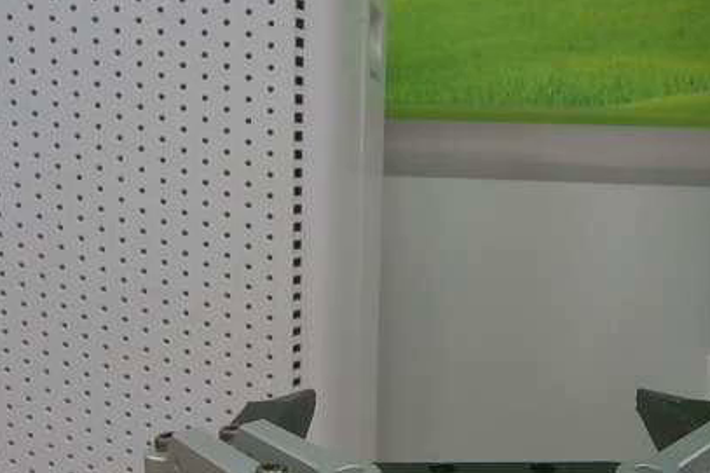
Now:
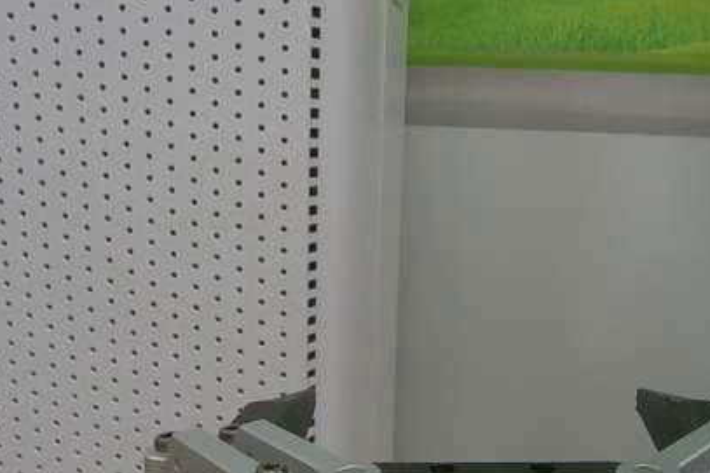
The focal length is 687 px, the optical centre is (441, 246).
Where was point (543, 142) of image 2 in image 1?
[516, 190]
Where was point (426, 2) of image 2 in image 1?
[403, 58]
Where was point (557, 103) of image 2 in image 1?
[529, 154]
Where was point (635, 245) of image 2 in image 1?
[606, 288]
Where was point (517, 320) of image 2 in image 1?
[493, 361]
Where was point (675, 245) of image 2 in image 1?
[644, 287]
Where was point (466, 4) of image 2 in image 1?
[441, 60]
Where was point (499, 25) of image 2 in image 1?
[473, 80]
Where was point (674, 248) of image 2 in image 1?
[642, 291]
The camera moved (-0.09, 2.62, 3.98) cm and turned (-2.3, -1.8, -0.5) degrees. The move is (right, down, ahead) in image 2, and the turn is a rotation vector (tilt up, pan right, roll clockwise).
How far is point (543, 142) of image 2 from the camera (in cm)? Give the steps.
Match in image 1: (516, 190)
Lens distortion: small
Corrected for the turn = (516, 190) rotated by (2.3, 1.8, 0.5) degrees = (539, 163)
Disparity in y = 163 - 142 = 21 px
Pixels from centre = 163 - 246 = -83 px
Depth = (focal length * move down - pixels from centre * move ahead) / disparity = (687 * 2.62 - (-83) * 3.98) / 21 = (1799.94 - (-330.34)) / 21 = 2130.28 / 21 = 101.4 cm
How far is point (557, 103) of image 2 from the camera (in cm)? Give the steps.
Match in image 1: (529, 154)
Lens distortion: small
Corrected for the turn = (529, 154) rotated by (2.3, 1.8, 0.5) degrees = (553, 126)
Disparity in y = 126 - 103 = 23 px
Pixels from centre = 126 - 246 = -120 px
Depth = (focal length * move down - pixels from centre * move ahead) / disparity = (687 * 2.62 - (-120) * 3.98) / 23 = (1799.94 - (-477.6)) / 23 = 2277.54 / 23 = 99.0 cm
